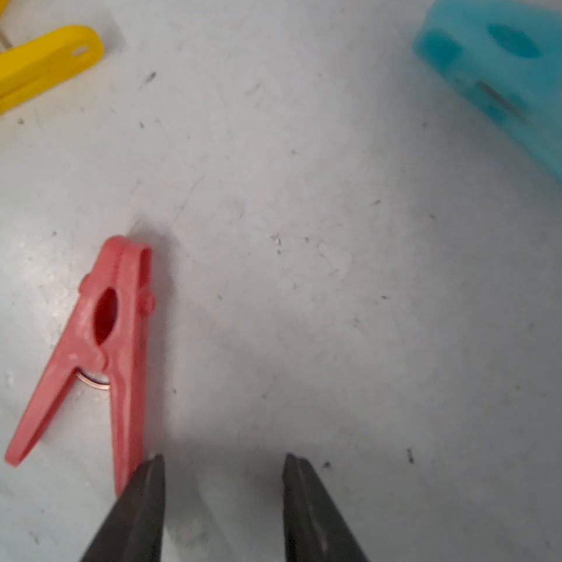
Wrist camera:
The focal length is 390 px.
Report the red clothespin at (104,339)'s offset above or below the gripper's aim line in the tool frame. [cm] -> It's 3.3 centimetres up.
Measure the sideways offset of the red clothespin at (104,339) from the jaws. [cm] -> Best guess: 2.9 centimetres left.
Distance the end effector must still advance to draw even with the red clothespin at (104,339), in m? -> Around 0.009 metres forward.
